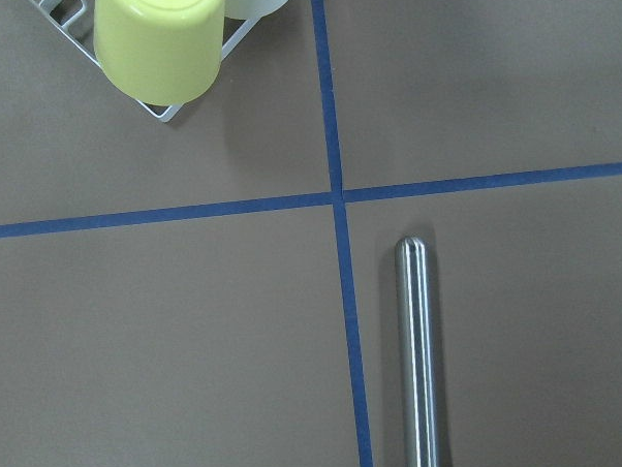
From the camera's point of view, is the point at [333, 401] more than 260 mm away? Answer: yep
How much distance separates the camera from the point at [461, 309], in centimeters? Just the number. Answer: 37.3
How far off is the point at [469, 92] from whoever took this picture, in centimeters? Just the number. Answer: 37.9
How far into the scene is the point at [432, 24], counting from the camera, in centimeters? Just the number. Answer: 38.1
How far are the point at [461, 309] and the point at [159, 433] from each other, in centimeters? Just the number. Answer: 25.1
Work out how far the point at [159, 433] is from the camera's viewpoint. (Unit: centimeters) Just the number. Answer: 36.8
